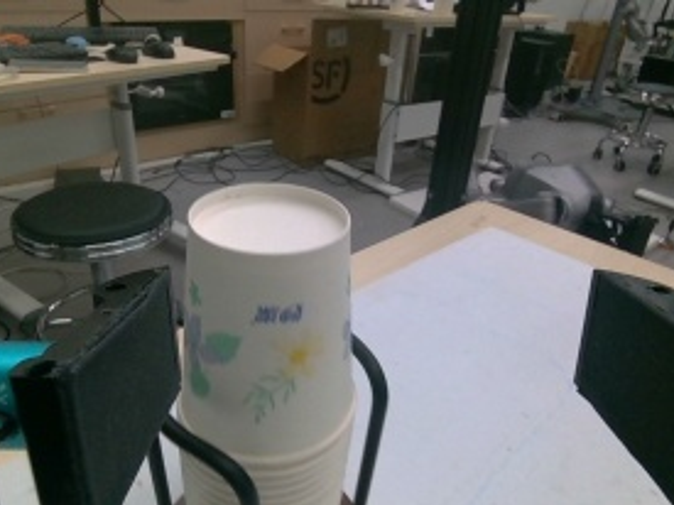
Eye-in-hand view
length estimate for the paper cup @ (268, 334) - 10 cm
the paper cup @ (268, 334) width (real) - 5 cm
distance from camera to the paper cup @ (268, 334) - 16 cm
